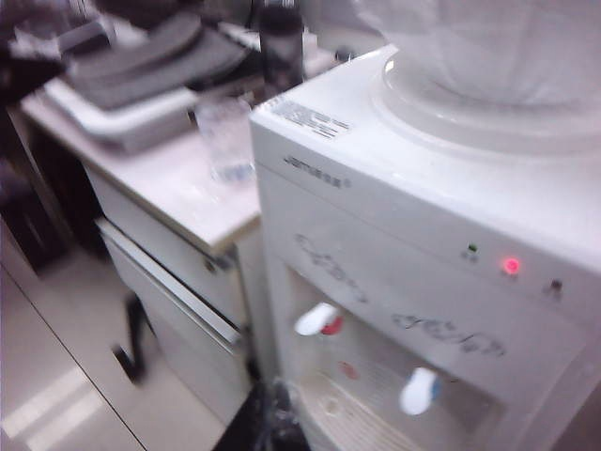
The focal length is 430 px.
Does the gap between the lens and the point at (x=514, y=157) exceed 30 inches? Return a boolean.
False
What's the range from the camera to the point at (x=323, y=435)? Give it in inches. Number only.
21.2
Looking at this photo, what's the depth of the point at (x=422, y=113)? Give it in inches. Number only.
12.1
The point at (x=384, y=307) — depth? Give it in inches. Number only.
13.5
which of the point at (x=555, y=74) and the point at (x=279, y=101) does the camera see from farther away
point at (x=279, y=101)
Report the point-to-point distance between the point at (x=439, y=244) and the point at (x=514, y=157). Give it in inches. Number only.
3.1
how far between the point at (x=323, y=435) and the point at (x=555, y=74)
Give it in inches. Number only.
18.6
